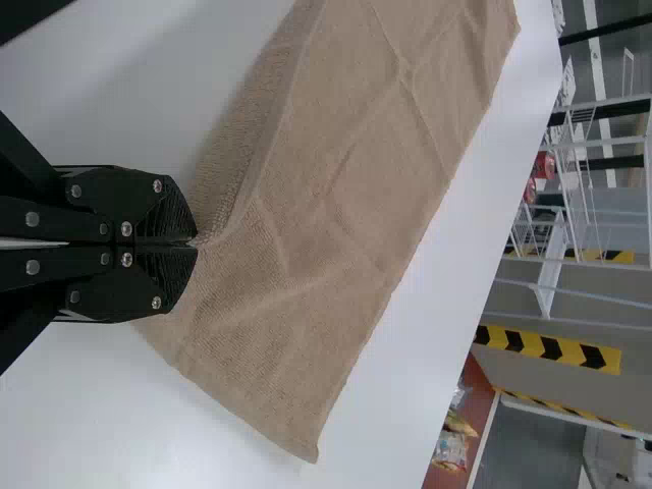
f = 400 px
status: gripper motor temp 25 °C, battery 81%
For the log: distance between the towel @ (336, 204) and the spot at (544, 341)? Report lengths in metres. Answer in a sentence.
Between the towel @ (336, 204) and the spot at (544, 341), the distance is 2.17 m.

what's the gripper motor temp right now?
the gripper motor is at 25 °c.

How far does the towel @ (336, 204) lie from the point of view of this shot? Report lengths in metres. Answer in a sentence.
The distance from the camera to the towel @ (336, 204) is 0.38 m.

What's the distance from my viewpoint to the spot at (490, 454)? Report lengths in metres. Answer in a sentence.
Seen from the camera, the spot at (490, 454) lies at a depth of 2.90 m.

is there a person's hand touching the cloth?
no, no hand in view

Give the 3D distance separating the spot at (517, 241) and the spot at (619, 176). Report lengths in metres. Answer in a sentence.
The distance from the spot at (517, 241) to the spot at (619, 176) is 5.52 m.

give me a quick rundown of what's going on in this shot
a black gripper is reaching in from the left and seems to be holding or touching the edge of a tan cloth on a white surface. off to the right there's a white wire rack, some yellow and black striped tape, and a few packaged items in the background.

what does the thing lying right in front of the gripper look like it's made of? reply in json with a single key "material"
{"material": "woven or terry fabric"}

